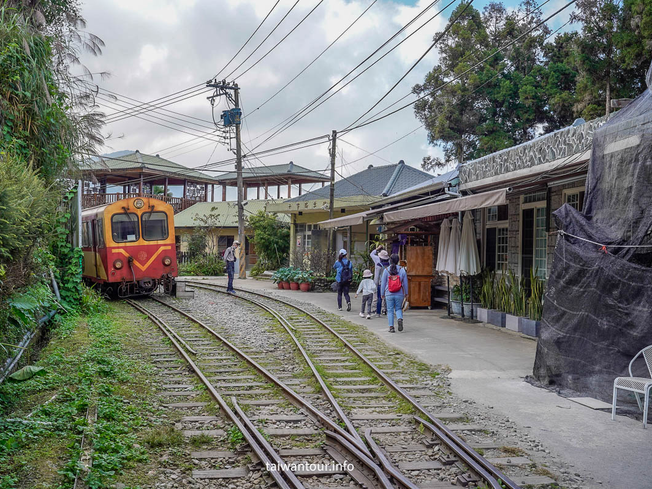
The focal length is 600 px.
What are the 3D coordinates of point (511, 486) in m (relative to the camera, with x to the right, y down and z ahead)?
(1.41, 1.85, 4.62)

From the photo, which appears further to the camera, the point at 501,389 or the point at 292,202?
the point at 292,202

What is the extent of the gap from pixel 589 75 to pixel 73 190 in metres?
19.1

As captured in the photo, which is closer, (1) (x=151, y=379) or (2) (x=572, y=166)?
(1) (x=151, y=379)

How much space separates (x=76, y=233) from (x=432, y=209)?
8167 millimetres

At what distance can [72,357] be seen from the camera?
9029mm

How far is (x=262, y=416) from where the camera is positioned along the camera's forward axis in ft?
21.8

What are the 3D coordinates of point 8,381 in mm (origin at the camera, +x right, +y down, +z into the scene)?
(-3953, 1707, 7362)

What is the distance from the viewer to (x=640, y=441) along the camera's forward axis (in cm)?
586

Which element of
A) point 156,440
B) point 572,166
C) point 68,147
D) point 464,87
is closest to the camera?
point 156,440

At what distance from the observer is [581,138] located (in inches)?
390

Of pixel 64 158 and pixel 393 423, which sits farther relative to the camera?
pixel 64 158

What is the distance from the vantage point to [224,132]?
29.0m

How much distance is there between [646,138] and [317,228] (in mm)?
22871

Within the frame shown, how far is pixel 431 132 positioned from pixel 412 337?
20.4 m

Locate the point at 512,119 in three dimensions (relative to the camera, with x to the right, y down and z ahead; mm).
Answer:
(9090, -6081, 29483)

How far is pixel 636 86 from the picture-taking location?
22.4 metres

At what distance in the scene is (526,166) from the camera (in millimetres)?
11737

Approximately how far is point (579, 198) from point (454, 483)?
8.36 meters

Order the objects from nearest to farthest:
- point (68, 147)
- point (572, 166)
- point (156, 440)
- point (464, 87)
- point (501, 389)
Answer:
point (156, 440)
point (501, 389)
point (572, 166)
point (68, 147)
point (464, 87)

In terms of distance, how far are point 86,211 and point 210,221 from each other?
18.1 meters

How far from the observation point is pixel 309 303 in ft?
60.3

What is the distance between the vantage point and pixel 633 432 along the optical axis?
6151mm
